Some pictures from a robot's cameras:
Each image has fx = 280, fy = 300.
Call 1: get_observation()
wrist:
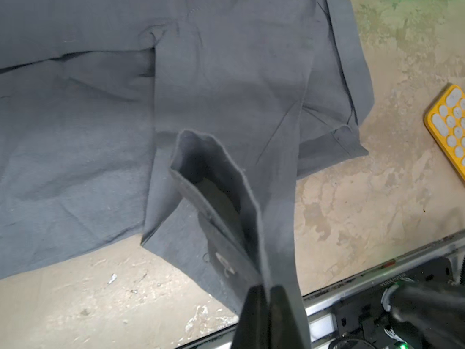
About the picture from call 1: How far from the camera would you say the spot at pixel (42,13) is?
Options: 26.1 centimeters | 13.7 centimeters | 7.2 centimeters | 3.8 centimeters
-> 26.1 centimeters
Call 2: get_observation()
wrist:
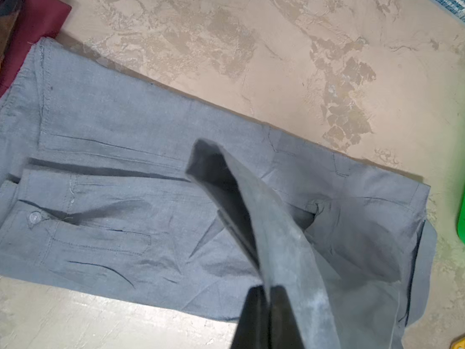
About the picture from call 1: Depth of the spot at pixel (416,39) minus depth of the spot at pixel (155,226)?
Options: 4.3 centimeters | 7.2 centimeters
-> 7.2 centimeters
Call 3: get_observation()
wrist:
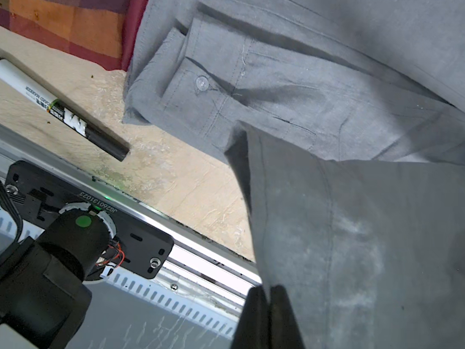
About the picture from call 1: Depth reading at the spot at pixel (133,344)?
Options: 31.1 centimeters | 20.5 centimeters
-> 31.1 centimeters
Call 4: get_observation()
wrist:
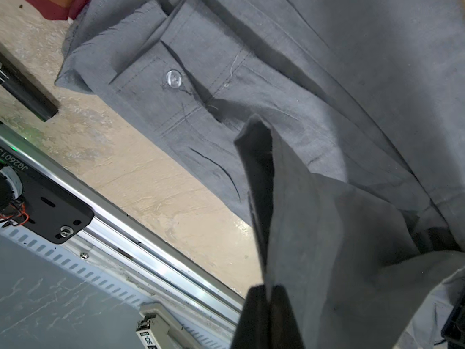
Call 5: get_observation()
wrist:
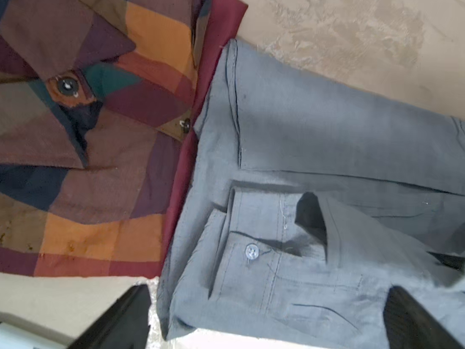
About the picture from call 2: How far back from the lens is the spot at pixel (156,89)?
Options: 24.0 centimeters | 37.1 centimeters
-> 37.1 centimeters
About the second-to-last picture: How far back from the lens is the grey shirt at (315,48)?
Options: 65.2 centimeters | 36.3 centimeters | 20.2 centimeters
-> 20.2 centimeters
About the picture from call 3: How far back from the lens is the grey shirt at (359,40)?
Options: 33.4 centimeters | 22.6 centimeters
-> 22.6 centimeters
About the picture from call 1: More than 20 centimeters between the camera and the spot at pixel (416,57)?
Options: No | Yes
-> Yes
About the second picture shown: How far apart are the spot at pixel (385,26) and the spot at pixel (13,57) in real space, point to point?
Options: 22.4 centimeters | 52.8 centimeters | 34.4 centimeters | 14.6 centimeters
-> 52.8 centimeters
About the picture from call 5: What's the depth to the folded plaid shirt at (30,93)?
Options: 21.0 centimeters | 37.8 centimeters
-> 21.0 centimeters
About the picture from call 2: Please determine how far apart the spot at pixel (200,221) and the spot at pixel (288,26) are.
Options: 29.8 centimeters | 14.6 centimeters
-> 29.8 centimeters
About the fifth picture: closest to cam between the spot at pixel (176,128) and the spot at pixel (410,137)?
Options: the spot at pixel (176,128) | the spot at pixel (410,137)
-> the spot at pixel (176,128)
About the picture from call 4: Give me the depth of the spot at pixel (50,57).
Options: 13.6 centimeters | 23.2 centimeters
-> 23.2 centimeters
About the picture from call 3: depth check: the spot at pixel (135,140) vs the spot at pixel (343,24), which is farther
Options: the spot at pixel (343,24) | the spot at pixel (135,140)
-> the spot at pixel (135,140)
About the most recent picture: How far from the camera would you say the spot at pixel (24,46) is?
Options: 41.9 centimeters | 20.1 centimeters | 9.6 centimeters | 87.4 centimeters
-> 20.1 centimeters
